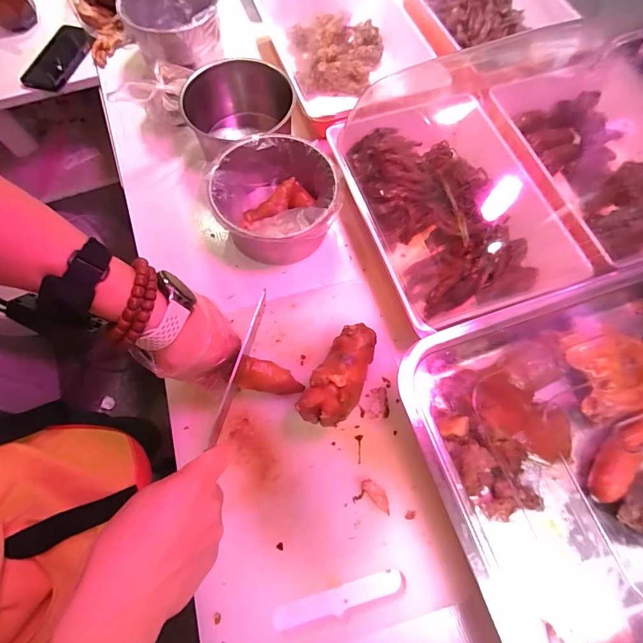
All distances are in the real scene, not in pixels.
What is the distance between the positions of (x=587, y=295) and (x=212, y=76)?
2.056 feet

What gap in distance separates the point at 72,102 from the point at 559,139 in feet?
3.969

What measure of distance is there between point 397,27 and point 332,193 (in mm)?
440

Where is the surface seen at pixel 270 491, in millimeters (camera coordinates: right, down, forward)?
(-60, 200, 435)

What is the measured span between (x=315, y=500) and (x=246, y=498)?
0.263ft

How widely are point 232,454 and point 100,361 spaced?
1.078 m

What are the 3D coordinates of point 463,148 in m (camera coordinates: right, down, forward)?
(0.234, -0.285, 0.607)

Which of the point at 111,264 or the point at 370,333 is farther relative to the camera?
the point at 370,333

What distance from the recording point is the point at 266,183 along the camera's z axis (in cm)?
59.4

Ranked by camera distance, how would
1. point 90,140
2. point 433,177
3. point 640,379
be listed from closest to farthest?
point 640,379 → point 433,177 → point 90,140

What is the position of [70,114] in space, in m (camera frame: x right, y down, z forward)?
(-0.711, -0.587, 1.049)

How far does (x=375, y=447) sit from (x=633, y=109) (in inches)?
27.85

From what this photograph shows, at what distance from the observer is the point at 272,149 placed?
53.8 centimetres

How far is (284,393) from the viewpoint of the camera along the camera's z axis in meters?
0.465

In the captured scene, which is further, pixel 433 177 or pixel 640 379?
pixel 433 177

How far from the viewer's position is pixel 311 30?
2.324ft

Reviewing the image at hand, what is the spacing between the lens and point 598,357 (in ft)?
1.575

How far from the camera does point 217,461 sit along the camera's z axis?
0.311 meters

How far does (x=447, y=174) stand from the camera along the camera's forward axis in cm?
57.6

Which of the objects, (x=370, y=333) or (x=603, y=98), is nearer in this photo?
(x=370, y=333)

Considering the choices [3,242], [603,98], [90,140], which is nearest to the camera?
[3,242]

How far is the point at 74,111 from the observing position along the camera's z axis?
104.5 cm

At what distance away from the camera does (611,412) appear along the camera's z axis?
1.433 ft
